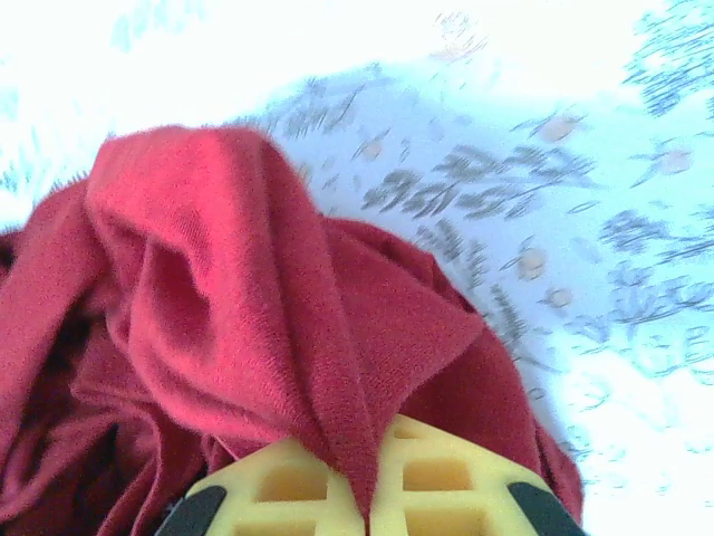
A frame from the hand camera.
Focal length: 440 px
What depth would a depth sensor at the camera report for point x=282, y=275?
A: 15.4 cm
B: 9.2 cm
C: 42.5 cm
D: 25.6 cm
B: 9.2 cm
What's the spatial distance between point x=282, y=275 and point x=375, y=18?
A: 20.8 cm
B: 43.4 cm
A: 20.8 cm
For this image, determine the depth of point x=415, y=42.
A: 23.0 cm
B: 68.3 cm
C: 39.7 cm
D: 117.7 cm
A: 23.0 cm
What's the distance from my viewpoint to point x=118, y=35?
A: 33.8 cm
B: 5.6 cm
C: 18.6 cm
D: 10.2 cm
A: 33.8 cm
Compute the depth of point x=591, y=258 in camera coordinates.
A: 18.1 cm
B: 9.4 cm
A: 18.1 cm
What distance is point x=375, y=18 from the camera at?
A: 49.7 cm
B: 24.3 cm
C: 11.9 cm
B: 24.3 cm
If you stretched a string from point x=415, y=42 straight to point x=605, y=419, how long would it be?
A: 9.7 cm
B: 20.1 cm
B: 20.1 cm
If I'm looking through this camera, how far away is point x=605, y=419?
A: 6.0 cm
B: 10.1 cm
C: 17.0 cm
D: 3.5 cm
C: 17.0 cm
